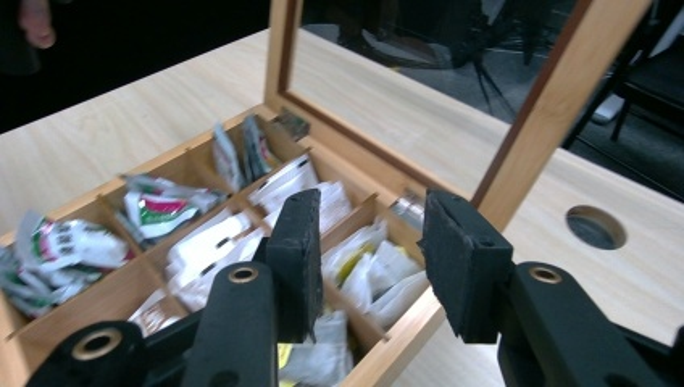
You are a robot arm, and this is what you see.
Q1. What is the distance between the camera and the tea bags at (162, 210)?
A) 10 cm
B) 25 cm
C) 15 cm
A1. B)

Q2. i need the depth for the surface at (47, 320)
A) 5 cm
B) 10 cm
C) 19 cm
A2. C)

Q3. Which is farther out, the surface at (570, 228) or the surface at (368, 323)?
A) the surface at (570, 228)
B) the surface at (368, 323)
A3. A)

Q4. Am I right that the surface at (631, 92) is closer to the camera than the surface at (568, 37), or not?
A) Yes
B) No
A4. B)

